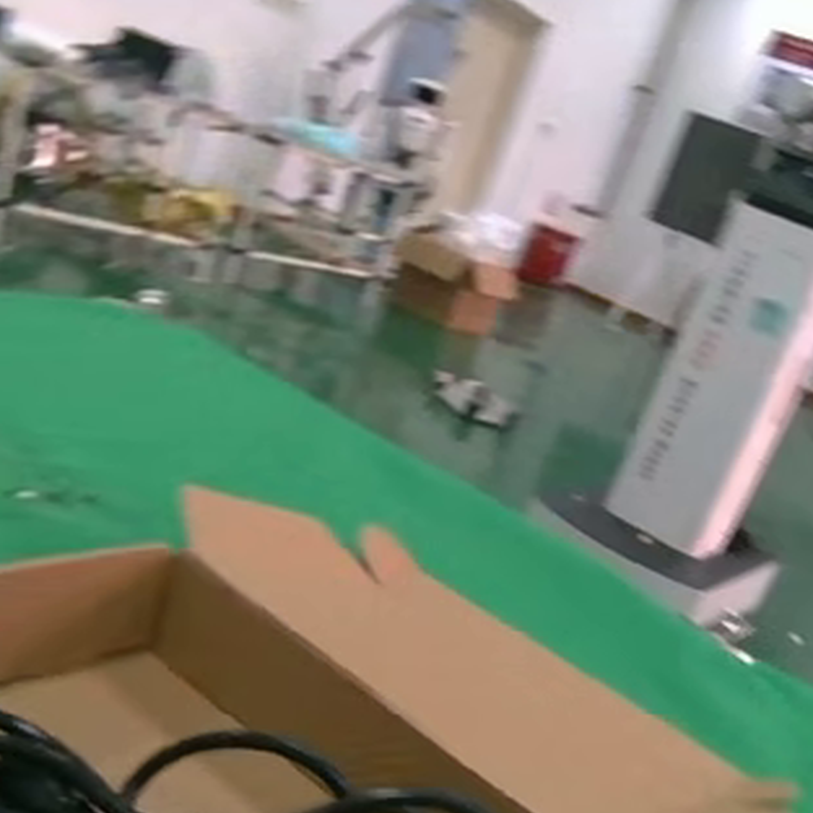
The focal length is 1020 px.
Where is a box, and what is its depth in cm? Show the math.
Pixel: (455, 292)
Endpoints: (401, 264), (501, 309)
Size in the image = √((501 - 401)² + (309 - 264)²) = 110 px
True size ≈ 61.8 cm
Distance = focal length × true size / size in the image = 1020 × 61.8 / 110 = 573.1 cm
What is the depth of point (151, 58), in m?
4.397
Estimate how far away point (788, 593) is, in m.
3.605
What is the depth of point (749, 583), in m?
2.641
